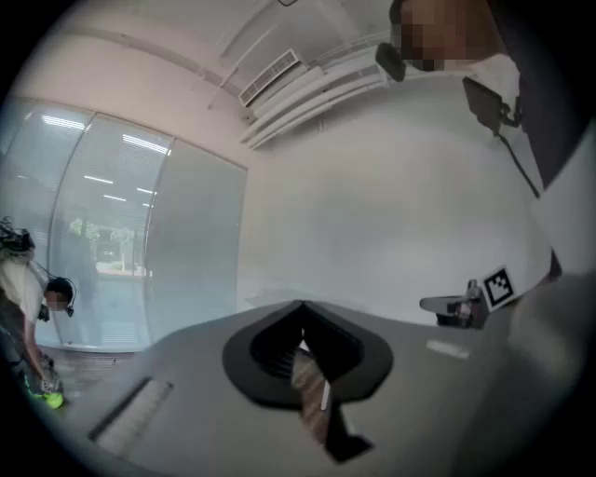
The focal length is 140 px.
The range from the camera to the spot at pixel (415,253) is 74.7 centimetres.
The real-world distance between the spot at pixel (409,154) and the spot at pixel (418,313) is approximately 110.4 centimetres.
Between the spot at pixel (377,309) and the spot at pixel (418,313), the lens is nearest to the spot at pixel (418,313).
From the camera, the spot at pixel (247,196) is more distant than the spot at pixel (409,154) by 86.6 centimetres.
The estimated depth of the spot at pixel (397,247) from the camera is 82.6 centimetres.
